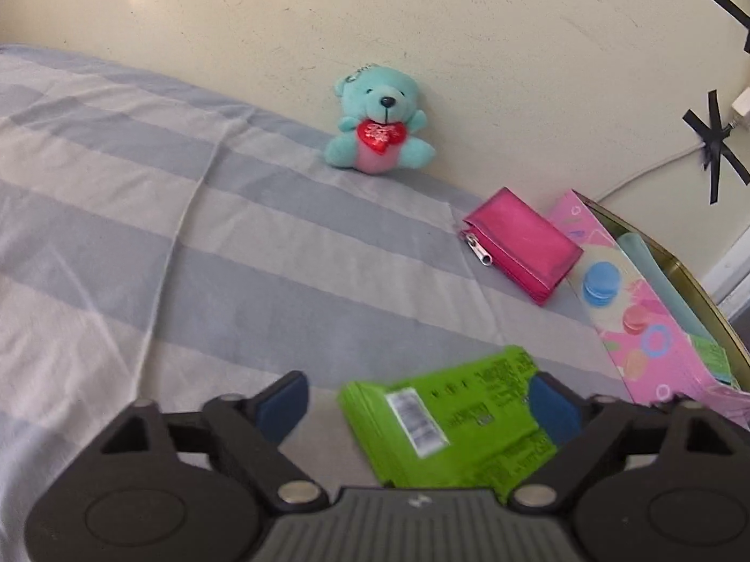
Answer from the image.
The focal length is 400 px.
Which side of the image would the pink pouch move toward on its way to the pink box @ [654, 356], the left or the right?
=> right
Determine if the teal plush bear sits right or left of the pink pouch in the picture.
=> left
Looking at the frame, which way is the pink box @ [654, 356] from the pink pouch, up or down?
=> down
